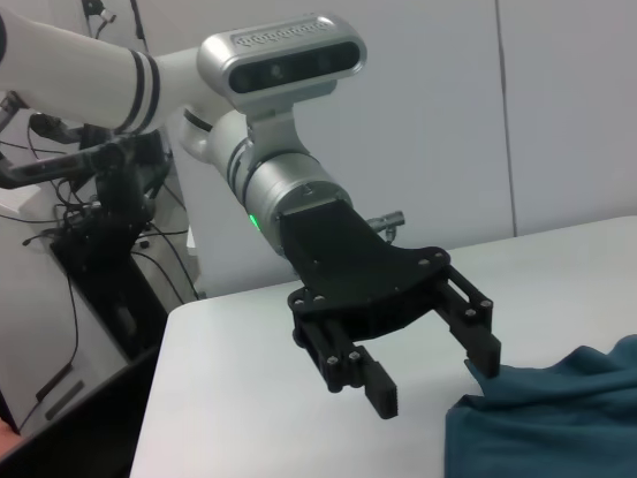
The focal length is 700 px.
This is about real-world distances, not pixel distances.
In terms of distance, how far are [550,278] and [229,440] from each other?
37.6 centimetres

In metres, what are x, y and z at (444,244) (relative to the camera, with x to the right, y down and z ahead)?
(0.160, 0.007, 0.886)

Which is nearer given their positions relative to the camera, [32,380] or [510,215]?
[510,215]

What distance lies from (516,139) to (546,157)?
46 mm

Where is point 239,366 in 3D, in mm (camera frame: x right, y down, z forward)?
(-75, 121, 664)

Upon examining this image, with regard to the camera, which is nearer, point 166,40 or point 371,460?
point 371,460

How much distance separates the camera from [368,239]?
44.0 cm

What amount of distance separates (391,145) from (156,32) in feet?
0.970

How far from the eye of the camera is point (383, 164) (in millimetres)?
848

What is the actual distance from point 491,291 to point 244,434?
12.01 inches

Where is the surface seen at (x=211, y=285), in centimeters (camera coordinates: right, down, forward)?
(-13.5, 5.8, 88.2)

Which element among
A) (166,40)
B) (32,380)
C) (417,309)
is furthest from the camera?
(32,380)

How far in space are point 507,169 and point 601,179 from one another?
4.93 inches

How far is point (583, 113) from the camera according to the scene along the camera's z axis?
0.850 metres

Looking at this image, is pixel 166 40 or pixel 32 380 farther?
pixel 32 380

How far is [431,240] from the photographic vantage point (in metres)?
0.882

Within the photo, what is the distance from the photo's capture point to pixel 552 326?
624mm

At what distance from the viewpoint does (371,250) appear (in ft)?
1.413

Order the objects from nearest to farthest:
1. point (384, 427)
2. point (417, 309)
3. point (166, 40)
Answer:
point (417, 309) → point (384, 427) → point (166, 40)

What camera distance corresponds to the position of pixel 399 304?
0.402 meters

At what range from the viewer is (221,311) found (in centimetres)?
80.6

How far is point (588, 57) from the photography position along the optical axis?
829 millimetres

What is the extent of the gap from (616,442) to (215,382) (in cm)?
35.0
